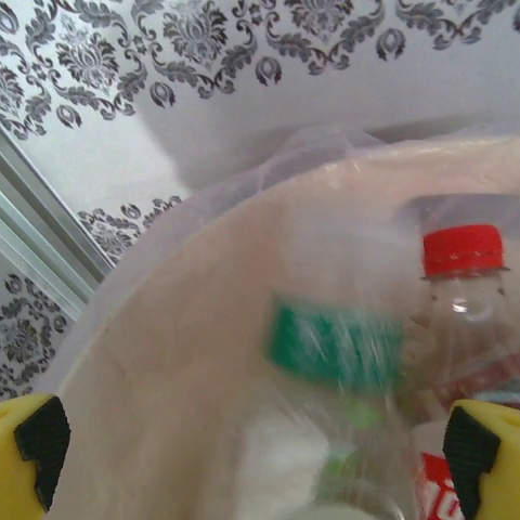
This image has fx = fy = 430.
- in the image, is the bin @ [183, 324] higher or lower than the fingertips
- The bin @ [183, 324] is higher in the image.
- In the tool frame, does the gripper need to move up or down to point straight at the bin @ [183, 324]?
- You'd move down.
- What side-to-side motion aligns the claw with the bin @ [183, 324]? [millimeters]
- Just about 30 mm to the left.
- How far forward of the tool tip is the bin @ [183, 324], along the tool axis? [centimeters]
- Still 7.8 cm.
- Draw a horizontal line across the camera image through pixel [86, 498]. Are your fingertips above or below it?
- In the camera image, the fingertips are above pixel [86, 498].
